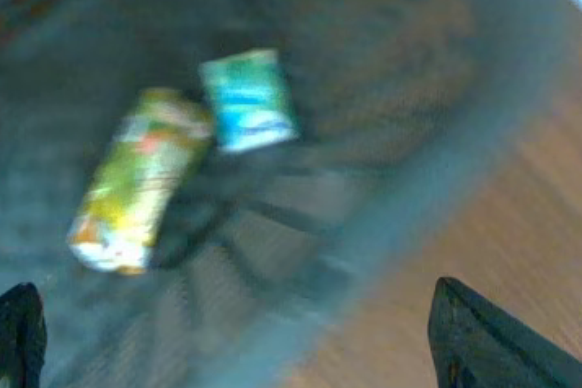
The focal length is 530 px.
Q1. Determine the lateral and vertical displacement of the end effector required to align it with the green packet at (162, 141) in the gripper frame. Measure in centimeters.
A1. left 5.7 centimeters, down 10.8 centimeters

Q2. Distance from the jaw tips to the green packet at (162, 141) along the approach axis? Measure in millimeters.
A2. 269 millimeters

